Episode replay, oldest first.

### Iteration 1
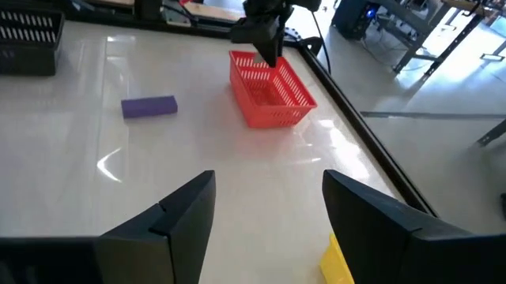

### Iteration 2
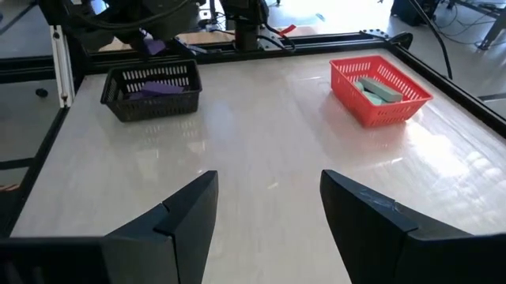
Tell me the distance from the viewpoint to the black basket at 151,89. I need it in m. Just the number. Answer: 0.45
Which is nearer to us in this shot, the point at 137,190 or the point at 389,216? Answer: point at 389,216
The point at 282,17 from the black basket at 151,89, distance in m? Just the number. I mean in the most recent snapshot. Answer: 2.98
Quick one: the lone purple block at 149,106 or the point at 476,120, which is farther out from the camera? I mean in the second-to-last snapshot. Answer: point at 476,120
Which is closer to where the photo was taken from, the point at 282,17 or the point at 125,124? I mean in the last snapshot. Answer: point at 125,124
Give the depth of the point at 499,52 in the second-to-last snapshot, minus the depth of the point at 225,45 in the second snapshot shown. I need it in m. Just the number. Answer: 3.51
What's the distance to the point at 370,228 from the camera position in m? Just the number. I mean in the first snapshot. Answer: 0.07
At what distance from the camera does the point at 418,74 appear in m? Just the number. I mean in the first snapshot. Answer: 3.04
